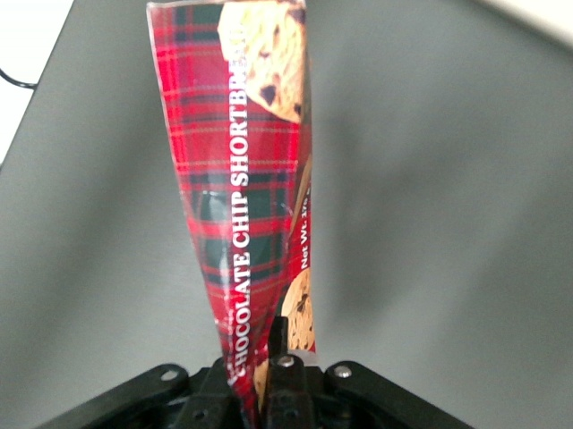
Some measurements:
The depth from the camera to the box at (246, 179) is 95 millimeters.
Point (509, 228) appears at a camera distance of 322 millimeters.
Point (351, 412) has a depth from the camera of 102 millimeters.
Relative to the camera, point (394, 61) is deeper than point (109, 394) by 211 millimeters.
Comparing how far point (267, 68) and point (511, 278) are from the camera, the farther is point (511, 278).
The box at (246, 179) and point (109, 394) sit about 74 millimeters from each other.
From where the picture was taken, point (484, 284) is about 330 millimeters away.
